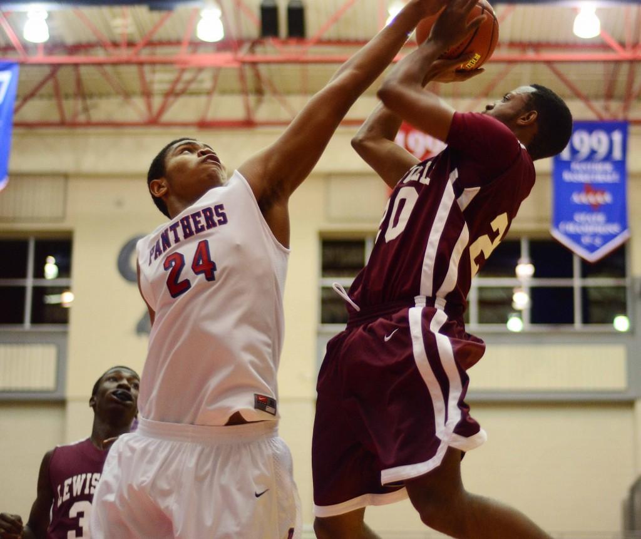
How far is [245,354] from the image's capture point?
9.11ft

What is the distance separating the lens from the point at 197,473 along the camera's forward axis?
268 centimetres

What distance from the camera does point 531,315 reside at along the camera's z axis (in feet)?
51.9

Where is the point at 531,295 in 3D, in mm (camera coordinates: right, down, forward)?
(3694, 449, 15930)

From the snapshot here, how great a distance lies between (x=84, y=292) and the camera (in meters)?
16.1

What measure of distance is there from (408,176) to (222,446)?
1.37 meters

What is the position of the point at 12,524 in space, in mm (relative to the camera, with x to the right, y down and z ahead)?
(-1649, 1365, 4883)

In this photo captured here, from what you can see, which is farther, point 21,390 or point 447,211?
point 21,390

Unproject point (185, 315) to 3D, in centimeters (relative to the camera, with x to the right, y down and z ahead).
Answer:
(-42, 14, 283)

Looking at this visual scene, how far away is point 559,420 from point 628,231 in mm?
3352

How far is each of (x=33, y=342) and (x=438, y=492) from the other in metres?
14.1

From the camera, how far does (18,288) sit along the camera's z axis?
16500 millimetres

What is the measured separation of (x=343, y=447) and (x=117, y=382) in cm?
289

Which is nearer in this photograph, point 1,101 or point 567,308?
point 1,101

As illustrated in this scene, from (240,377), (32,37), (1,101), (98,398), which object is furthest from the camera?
(32,37)

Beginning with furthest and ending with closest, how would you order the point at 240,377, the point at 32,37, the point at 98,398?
the point at 32,37, the point at 98,398, the point at 240,377

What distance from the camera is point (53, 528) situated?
5.29m

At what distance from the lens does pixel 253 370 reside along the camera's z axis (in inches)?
110

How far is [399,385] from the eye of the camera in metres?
3.15

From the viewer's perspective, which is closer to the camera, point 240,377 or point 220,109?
point 240,377

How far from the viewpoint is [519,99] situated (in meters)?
3.63

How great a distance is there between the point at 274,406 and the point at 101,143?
1445 cm

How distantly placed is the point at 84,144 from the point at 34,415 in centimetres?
492
